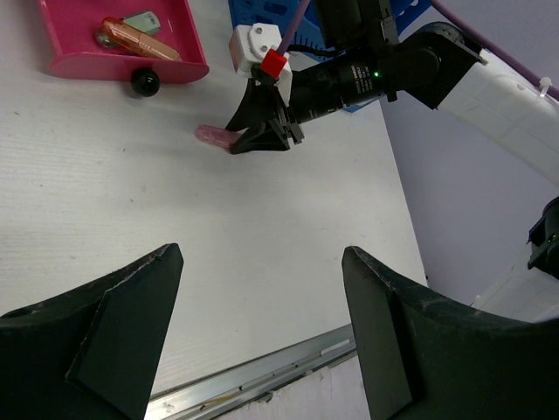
Which sits further from the lens, point (x=359, y=285) or the orange tube located at (x=140, y=39)?
orange tube located at (x=140, y=39)
Point (x=105, y=327) and the open pink drawer located at (x=122, y=67): which of them is farther from the lens?
open pink drawer located at (x=122, y=67)
What's the camera's distance to point (x=408, y=206)? In meters, please. Just the number.
0.886
Would you say point (x=278, y=192) is behind point (x=355, y=287), depth-wise, from the camera's view?
Yes.
I'd like the distance from the camera to point (x=189, y=282). In meters, please. Just the number.
0.374
Give me the depth of point (x=332, y=390). In meters, please. Just the number.
0.477
distance from the open pink drawer located at (x=122, y=67) to the orange tube located at (x=140, y=39)? In meters, please. Just the number.
0.042
